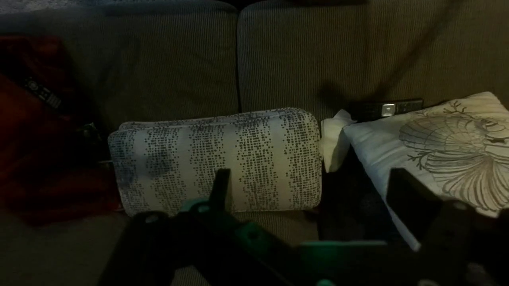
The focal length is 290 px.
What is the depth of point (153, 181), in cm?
78.2
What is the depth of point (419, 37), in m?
0.766
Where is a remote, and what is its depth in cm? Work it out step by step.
Pixel: (401, 107)
Edges: (349, 112), (422, 108)
Apparent span = √((422 − 349)² + (112 − 108)²) = 73 px
Real span ≈ 19.8 cm
Depth = focal length × real span / apparent span = 290 × 19.8 / 73 = 78.7 cm
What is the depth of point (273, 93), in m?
0.842
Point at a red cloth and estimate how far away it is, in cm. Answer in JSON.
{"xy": [51, 131], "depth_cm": 88.3}
